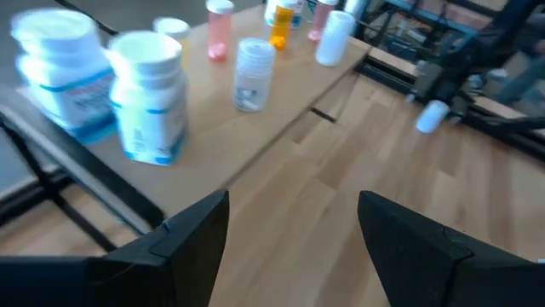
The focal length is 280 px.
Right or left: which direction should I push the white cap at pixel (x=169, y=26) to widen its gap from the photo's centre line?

left

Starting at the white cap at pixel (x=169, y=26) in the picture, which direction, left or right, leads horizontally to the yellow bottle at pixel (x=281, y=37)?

right

